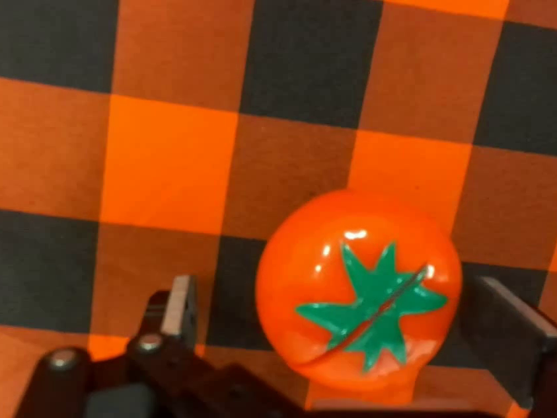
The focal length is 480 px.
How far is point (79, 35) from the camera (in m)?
0.15
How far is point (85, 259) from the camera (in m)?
0.16
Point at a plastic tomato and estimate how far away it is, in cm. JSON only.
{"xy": [359, 276], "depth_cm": 12.9}
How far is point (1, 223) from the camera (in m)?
0.16
